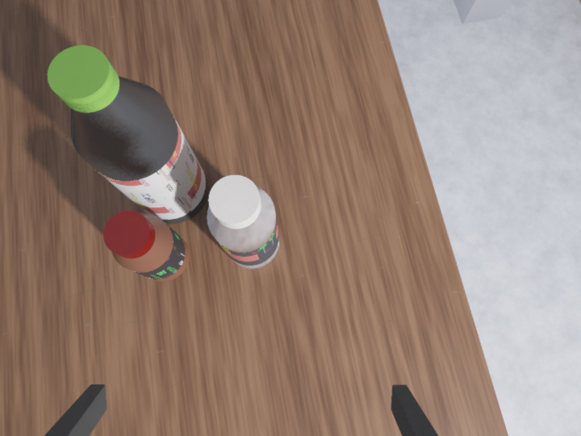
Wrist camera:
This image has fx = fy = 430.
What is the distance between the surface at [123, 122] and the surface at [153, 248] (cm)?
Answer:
9.4 centimetres
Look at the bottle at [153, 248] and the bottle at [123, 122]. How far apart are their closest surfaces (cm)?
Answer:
0.7 centimetres
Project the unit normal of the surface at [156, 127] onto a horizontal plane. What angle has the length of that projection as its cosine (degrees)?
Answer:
26 degrees
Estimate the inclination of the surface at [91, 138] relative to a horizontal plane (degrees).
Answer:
64 degrees
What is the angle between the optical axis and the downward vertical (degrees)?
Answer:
15 degrees
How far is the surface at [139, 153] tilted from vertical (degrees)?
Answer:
26 degrees
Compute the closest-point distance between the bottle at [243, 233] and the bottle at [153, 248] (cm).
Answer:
3.1 centimetres
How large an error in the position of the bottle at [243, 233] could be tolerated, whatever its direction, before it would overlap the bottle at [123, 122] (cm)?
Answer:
3.0 centimetres
